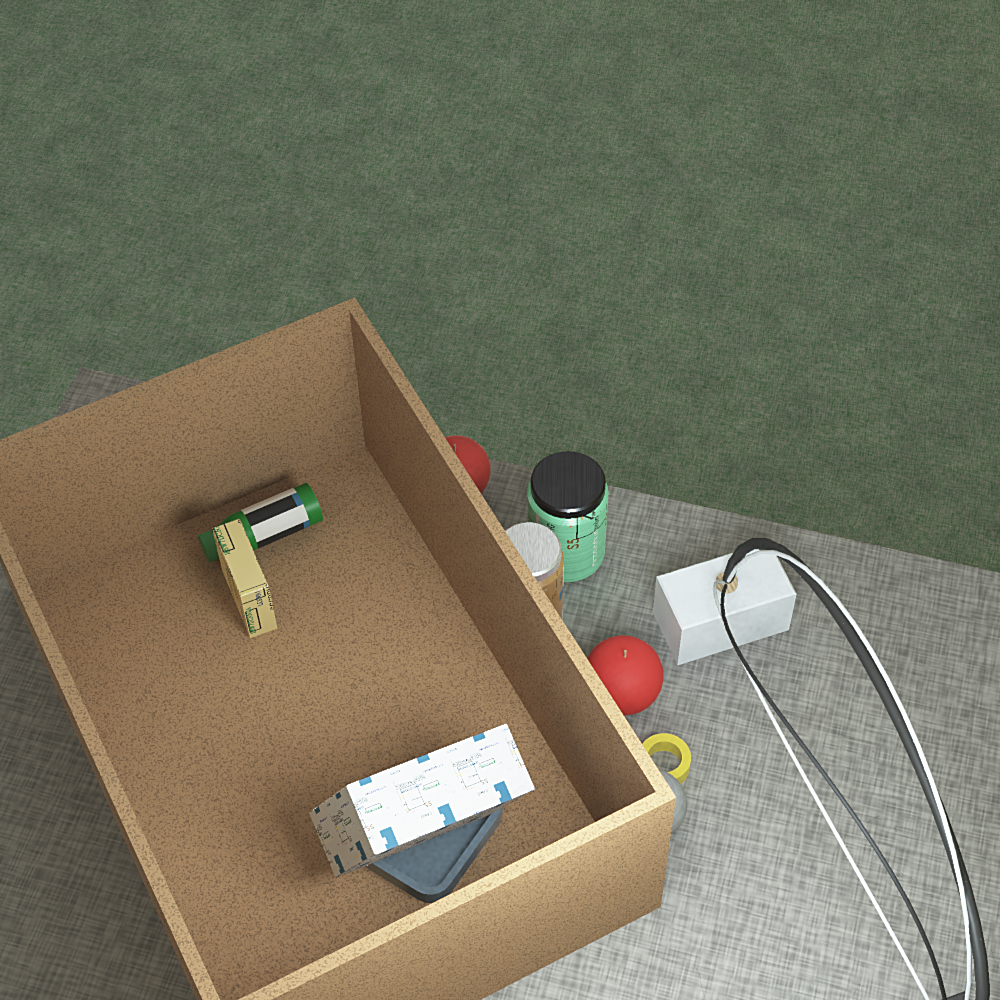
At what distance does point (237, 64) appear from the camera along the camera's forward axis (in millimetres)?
3346

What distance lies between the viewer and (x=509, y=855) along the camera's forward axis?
5.721 ft

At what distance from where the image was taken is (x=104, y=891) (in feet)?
5.683

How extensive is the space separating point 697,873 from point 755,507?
1.126 metres

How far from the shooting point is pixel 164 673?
6.094 ft

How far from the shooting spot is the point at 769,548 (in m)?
1.775

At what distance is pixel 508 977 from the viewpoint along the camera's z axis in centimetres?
166.1

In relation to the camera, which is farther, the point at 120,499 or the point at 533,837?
the point at 120,499

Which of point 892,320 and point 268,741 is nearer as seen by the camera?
point 268,741

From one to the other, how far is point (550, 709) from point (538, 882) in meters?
0.244

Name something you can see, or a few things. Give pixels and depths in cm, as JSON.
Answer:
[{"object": "jar", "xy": [571, 509], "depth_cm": 181.3}]

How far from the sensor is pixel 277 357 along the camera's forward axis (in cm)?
183.6

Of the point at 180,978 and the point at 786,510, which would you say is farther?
the point at 786,510

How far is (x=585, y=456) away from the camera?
1848mm

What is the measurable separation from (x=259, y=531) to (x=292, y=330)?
216 mm

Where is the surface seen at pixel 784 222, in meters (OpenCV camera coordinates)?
(0.462, -0.451, 3.116)

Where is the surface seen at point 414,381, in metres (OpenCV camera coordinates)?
(-0.131, -0.181, 2.937)

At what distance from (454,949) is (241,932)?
0.248 meters
